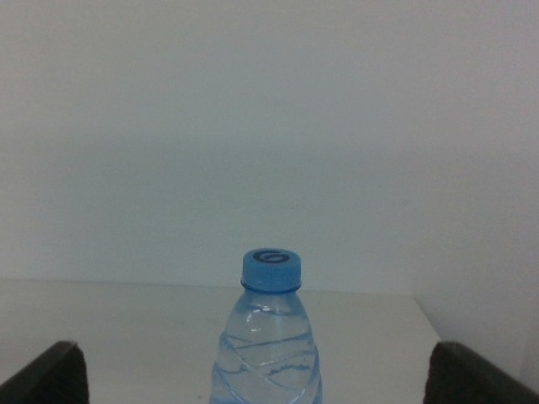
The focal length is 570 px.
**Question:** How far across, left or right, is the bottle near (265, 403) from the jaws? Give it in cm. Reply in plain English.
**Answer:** The TCP must translate sideways to align with the bottle near (265, 403), by 1.3 centimeters to the right.

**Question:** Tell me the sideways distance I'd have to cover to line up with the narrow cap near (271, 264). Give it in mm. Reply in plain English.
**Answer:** I need to move sideways to line up with the narrow cap near (271, 264), and the move is 16 millimeters to the right.

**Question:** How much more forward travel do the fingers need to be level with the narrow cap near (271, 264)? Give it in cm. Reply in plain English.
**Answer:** Depth-wise, along the approach, the narrow cap near (271, 264) lies in front of the fingers by 17.3 centimeters.

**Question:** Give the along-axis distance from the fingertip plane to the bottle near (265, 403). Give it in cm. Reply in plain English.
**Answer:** To be level with the bottle near (265, 403), the gripper must still advance 14.8 centimeters.

